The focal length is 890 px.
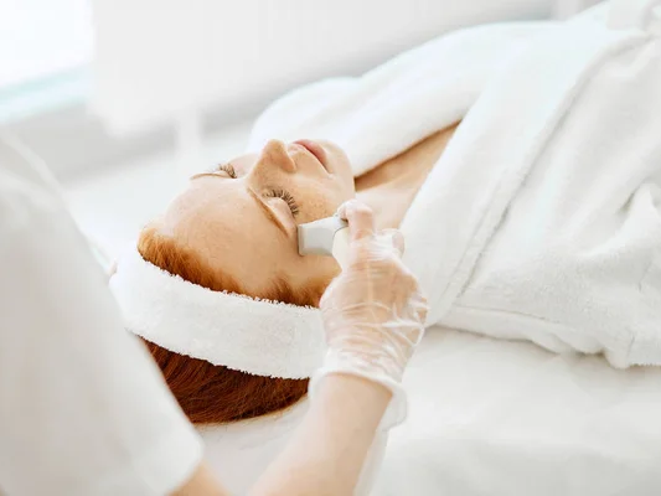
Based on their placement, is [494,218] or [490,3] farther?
[490,3]

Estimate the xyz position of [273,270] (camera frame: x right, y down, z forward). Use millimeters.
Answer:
(-75, 30, 1170)

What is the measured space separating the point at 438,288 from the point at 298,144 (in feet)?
0.99

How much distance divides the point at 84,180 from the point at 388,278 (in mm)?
1647

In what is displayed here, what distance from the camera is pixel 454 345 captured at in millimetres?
1354

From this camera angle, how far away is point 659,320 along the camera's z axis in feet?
4.09

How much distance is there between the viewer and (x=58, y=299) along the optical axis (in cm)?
65

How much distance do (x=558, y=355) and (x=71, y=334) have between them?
85 centimetres

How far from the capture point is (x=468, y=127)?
1.46 metres

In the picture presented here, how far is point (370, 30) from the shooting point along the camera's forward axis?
8.81 feet

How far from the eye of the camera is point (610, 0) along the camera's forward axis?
168 centimetres

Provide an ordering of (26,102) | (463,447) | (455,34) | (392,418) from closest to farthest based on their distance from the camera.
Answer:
1. (392,418)
2. (463,447)
3. (455,34)
4. (26,102)

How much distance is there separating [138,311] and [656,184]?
0.83m

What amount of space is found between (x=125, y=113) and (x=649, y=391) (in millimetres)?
1481

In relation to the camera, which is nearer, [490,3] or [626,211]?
[626,211]

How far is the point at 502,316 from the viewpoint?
1.30 m

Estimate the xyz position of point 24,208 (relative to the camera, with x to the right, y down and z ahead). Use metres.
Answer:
(-0.23, -0.03, 0.66)

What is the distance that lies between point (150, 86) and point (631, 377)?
143 centimetres

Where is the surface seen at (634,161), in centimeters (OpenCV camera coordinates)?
(47, -13, 137)

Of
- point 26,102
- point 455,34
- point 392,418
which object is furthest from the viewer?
point 26,102

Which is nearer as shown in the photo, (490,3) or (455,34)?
(455,34)

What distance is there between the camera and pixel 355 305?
3.20 ft

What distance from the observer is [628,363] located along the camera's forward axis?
125cm
